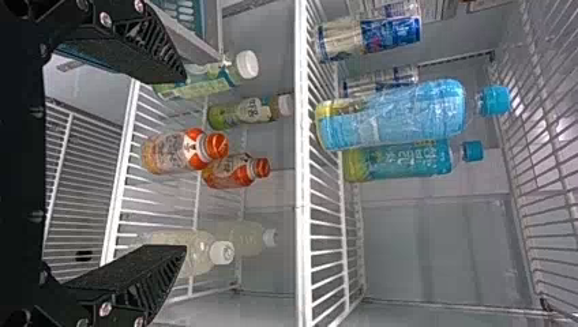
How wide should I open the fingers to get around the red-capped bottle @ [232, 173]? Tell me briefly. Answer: Just about 60 mm.
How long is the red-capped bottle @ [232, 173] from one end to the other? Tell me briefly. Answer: Best guess, 135 mm.
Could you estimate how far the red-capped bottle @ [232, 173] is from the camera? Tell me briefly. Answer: I'd say 558 mm.
